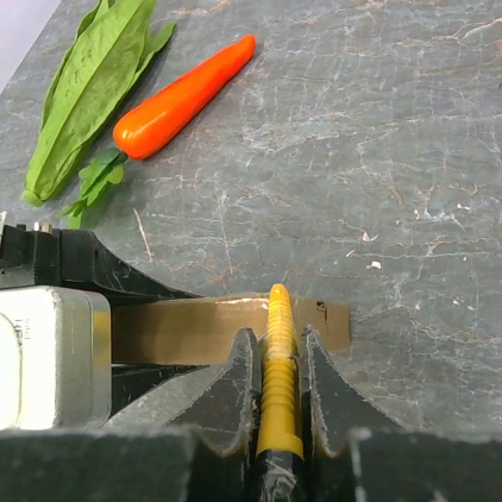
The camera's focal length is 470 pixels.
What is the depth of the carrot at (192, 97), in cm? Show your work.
Actual span ≈ 15.7 cm
Edge pixels: (119, 147), (247, 61)
Span in pixels = √((247 - 119)² + (147 - 61)²) = 154 px
Depth = focal length × actual span / span in pixels = 470 × 15.7 / 154 = 47.9 cm
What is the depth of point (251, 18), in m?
0.503
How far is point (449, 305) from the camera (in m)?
0.322
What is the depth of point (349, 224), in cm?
37.2
